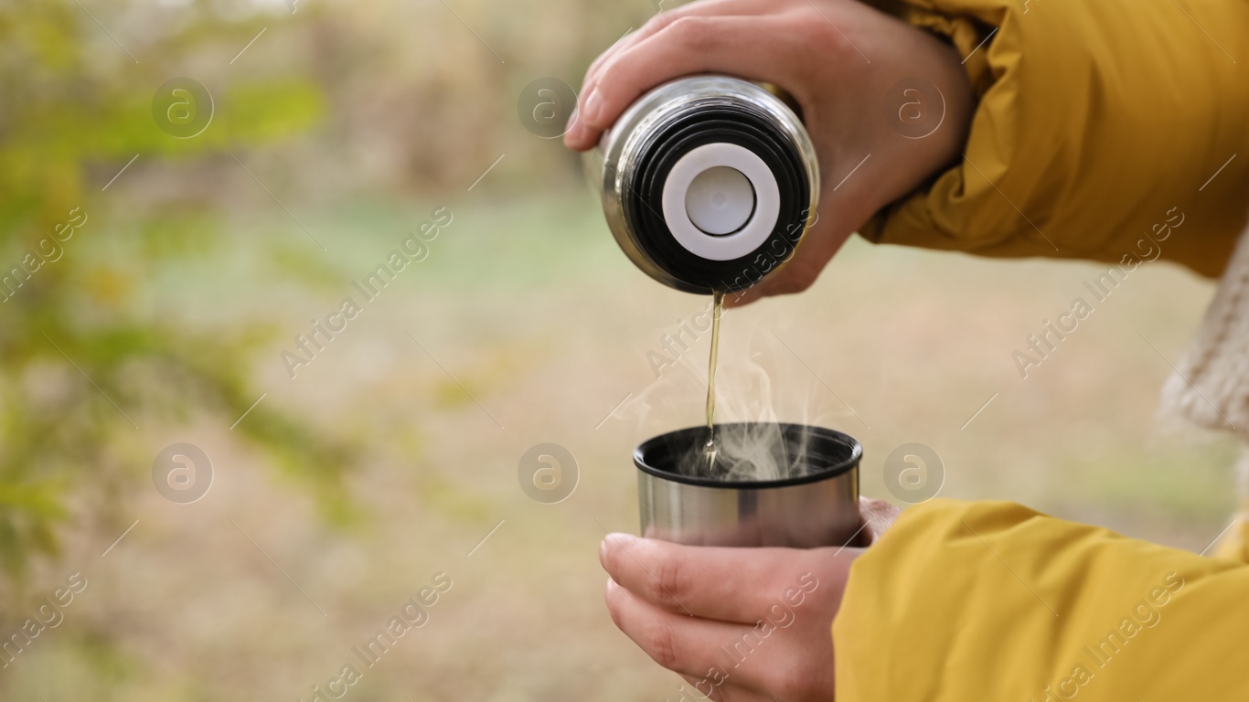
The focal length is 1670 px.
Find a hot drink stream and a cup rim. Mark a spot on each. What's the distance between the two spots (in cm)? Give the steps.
Hot drink stream: pixel (713, 383), depth ≈ 56.1 cm
Cup rim: pixel (757, 485), depth ≈ 50.1 cm
Difference in the image plane ≈ 3.1 cm
Depth difference = 56.1 - 50.1 = 6.0 cm
Distance = √(difference in the image plane² + depth difference²) = √(3.1² + 6.0²) = 6.8 cm
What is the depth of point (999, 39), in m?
0.571
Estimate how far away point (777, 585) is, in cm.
48.9
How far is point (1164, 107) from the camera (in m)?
0.606
